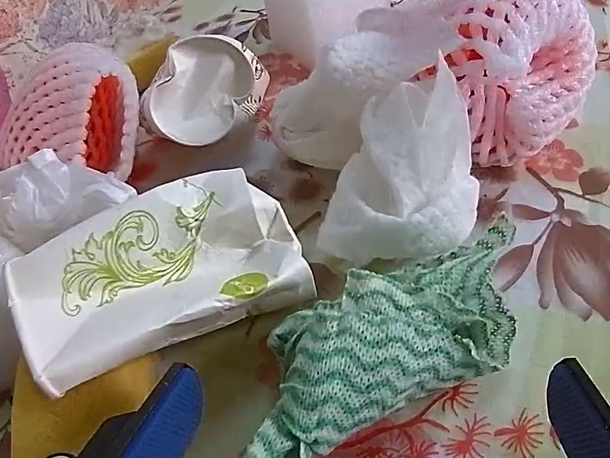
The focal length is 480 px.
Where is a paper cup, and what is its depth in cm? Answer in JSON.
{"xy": [209, 83], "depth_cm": 20.1}
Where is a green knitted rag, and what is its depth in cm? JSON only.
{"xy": [414, 330], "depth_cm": 12.8}
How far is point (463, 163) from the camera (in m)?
0.148
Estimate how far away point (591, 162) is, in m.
0.203
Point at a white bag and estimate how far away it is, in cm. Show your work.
Pixel: (405, 196)
Edges: (385, 258), (453, 76)
Span in the image = √((453 - 385)² + (258 - 76)²) = 194 px
Actual span ≈ 6.3 cm
Depth = focal length × actual span / span in the image = 480 × 6.3 / 194 = 15.6 cm
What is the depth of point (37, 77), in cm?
18.1
